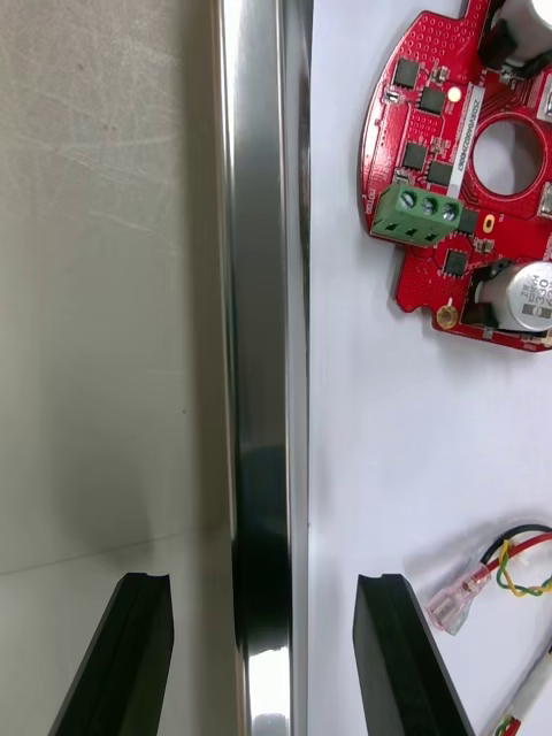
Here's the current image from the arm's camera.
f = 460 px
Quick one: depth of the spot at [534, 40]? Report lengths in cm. 10 cm
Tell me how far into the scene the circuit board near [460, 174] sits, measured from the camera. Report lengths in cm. 11 cm
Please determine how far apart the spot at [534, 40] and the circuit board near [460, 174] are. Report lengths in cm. 3 cm
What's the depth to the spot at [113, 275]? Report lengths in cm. 10 cm
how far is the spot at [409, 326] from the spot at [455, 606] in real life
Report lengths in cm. 8 cm
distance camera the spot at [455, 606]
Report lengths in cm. 13 cm
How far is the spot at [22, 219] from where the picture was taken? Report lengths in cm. 10 cm
